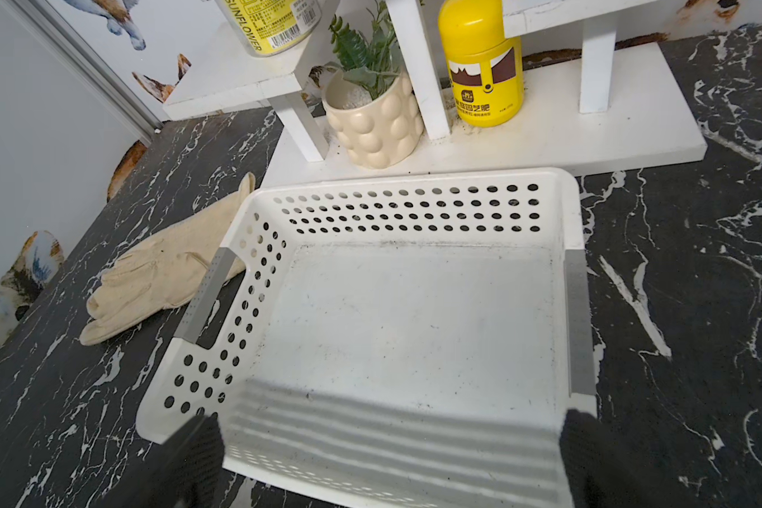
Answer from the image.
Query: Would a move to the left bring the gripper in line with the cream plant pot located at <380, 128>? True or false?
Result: true
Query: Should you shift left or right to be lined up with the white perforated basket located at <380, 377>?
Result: left
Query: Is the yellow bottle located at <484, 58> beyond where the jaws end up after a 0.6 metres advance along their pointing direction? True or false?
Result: false
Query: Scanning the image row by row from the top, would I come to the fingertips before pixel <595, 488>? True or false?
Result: true
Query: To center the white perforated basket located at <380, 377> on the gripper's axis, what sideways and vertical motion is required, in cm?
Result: left 1.2 centimetres, down 16.0 centimetres
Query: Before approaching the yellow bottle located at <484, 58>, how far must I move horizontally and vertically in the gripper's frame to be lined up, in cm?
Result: right 8.1 centimetres, up 5.6 centimetres
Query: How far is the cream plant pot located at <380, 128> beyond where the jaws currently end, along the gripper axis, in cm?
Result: 32.1 centimetres
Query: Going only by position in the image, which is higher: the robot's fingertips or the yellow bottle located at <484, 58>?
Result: the yellow bottle located at <484, 58>
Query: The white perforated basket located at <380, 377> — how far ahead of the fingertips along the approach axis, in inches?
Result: 6.3 inches
